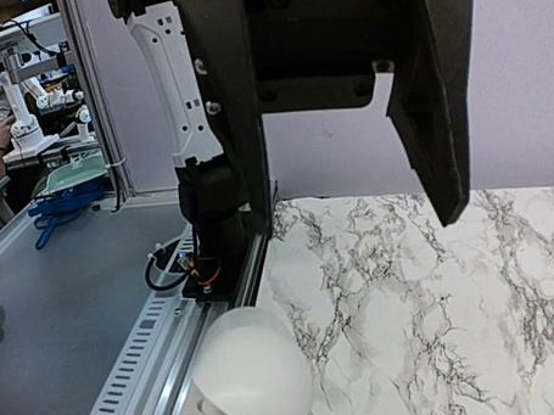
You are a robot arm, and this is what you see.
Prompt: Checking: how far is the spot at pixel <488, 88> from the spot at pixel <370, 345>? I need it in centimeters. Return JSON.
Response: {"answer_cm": 47.4}

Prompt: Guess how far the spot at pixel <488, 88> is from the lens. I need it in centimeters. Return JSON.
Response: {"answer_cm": 61.9}

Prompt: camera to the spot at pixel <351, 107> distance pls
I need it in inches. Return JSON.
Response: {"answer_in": 6.9}

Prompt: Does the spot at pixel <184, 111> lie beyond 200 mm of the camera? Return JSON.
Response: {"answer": true}

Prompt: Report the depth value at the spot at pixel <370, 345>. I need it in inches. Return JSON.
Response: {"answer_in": 15.8}

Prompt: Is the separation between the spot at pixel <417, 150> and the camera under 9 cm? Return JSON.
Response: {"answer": false}

